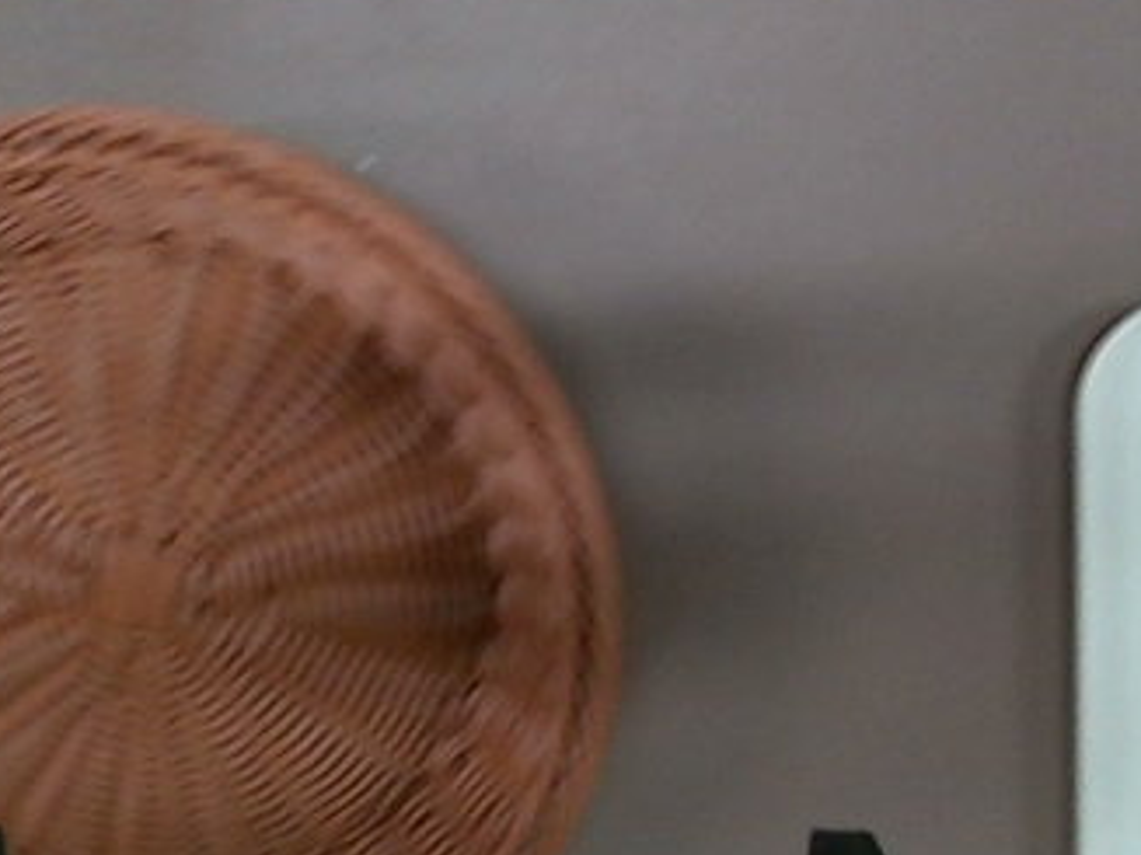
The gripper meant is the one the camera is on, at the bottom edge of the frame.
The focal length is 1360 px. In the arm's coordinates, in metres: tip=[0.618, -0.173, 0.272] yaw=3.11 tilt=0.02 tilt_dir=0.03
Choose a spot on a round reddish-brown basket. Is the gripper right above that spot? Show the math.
Round reddish-brown basket: pixel (102, 490)
Where the gripper would land: (487, 456)
Error right in the image ≈ -0.121 m
Error up in the image ≈ -0.014 m
Image right, in the arm's axes = (cos(yaw), sin(yaw)) = (cos(3.11), sin(3.11)) = (-1.000, 0.032)
Image up, in the arm's axes = (-sin(yaw), cos(yaw)) = (-0.032, -1.000)
Move = error right × image right + error up × image up = -0.121 × (-1.000, 0.032) + (-0.014) × (-0.032, -1.000) = (0.121, 0.010) m
New position = tip + move = (0.618, -0.173) + (0.121, 0.010) = (0.739, -0.163) m
Distance to move = √(0.121² + 0.010²) = 0.121 m
Lined up (within 0.02 m)? 0.121 ≥ 0.02, so no
